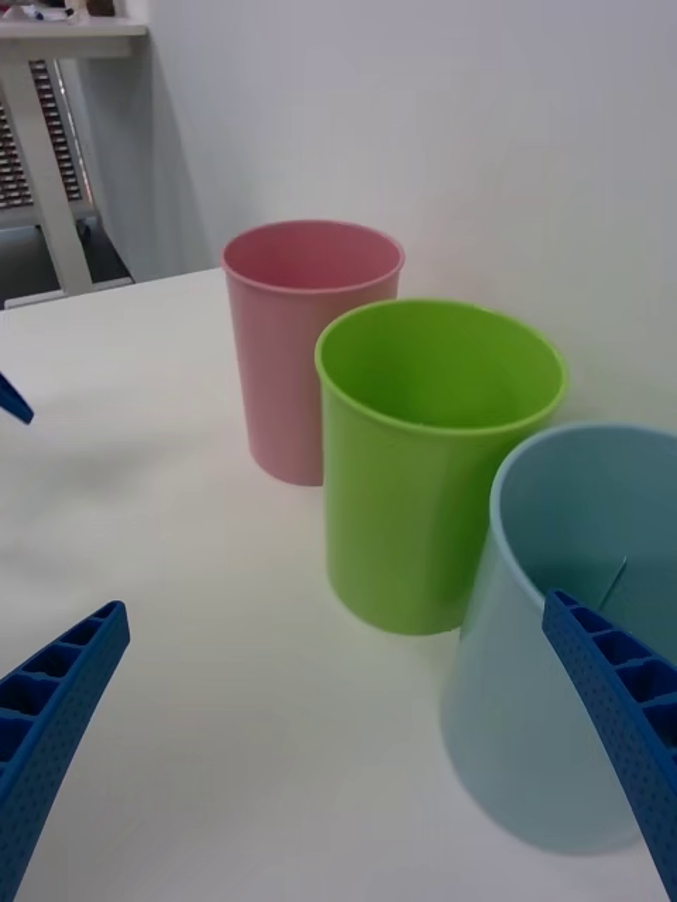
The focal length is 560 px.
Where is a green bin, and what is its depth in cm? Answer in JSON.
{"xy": [430, 465], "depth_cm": 33.4}
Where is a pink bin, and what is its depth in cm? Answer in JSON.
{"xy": [303, 346], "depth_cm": 46.2}
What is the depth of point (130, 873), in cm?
33.8
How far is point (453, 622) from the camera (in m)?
0.464
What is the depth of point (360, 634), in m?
0.464
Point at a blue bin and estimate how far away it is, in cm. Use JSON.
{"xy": [529, 691], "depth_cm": 26.9}
